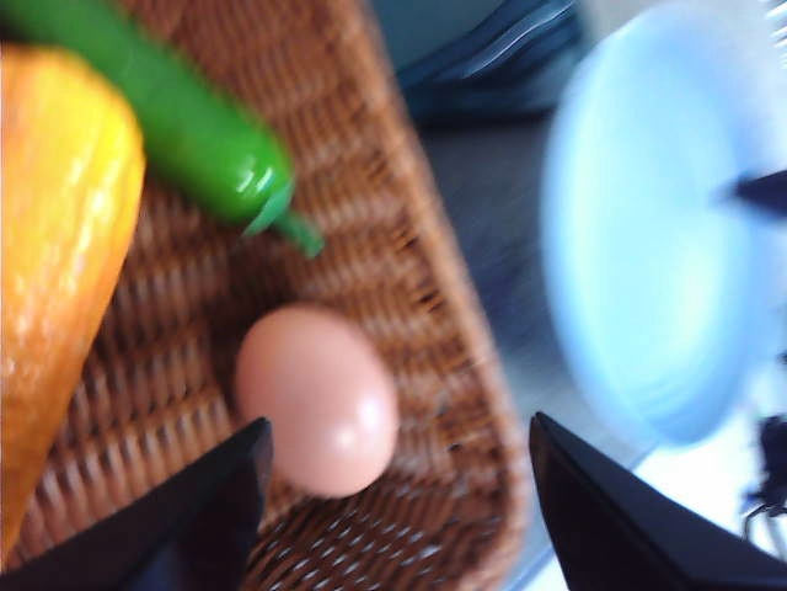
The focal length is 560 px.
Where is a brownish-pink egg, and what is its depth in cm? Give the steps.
Position in the image: (310, 374)
Edges: (264, 317), (372, 480)
Size in the image = sqrt((372 - 264)**2 + (480 - 317)**2) = 196 px
Actual size ~ 5.8 cm
Distance from the camera = focal length * actual size / size in the image = 560 * 5.8 / 196 = 16.6 cm
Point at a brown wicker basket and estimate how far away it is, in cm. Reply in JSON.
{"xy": [438, 522], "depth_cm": 18.1}
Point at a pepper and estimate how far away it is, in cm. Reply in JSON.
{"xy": [205, 144], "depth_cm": 15.3}
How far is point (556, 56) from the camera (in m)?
0.351
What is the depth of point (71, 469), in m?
0.149
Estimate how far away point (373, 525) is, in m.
0.186
